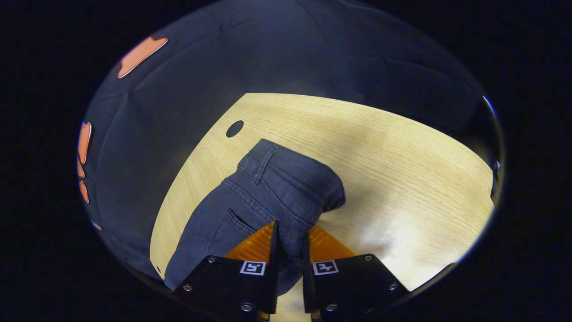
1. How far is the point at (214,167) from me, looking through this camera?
It's roughly 0.281m from the lens.
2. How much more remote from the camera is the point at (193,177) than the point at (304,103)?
Around 0.044m deeper.
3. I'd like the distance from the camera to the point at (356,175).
Somewhere near 0.156m.
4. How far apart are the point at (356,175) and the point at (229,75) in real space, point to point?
My estimate is 0.430m.
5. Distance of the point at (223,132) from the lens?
I'd say 0.336m.
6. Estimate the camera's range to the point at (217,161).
It's 0.287m away.
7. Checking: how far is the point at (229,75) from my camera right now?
Estimated at 0.316m.
